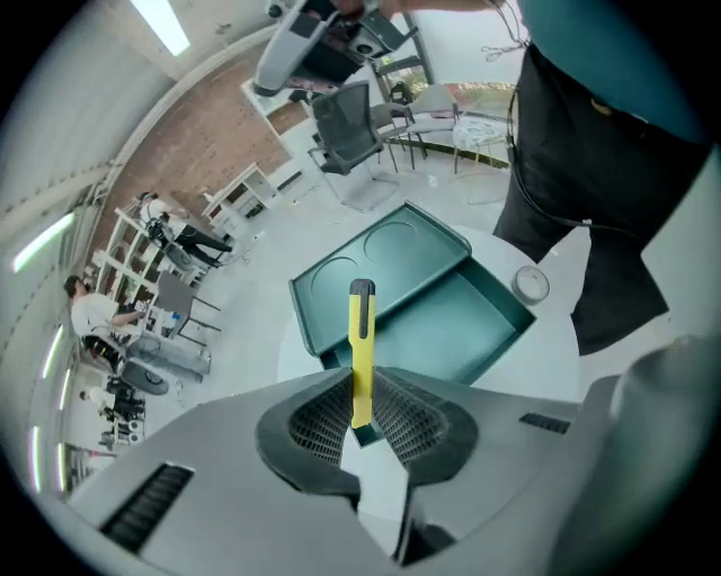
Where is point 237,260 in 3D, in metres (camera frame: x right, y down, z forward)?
(-2.667, -0.518, 3.207)

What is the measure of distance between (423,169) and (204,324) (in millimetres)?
4227

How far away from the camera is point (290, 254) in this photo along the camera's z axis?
248.9cm

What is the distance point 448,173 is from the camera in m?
2.040

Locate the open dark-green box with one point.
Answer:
[496,306]

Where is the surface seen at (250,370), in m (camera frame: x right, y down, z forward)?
(-1.340, 1.061, 1.741)

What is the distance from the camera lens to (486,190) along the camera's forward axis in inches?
65.34

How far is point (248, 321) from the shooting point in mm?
2156

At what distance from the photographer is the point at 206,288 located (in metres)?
3.291

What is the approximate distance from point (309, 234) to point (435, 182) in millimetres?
2011

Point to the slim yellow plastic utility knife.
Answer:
(362,336)

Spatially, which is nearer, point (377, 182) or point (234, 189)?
point (377, 182)

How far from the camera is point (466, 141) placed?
1.201 metres

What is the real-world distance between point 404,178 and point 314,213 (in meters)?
1.613

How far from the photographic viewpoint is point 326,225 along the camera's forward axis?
2.503m

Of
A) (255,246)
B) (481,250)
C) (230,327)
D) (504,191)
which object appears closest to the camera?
(481,250)

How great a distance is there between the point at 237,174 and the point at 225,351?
4.404m

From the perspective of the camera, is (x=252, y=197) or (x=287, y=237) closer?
(x=287, y=237)

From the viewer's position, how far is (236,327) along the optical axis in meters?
2.194
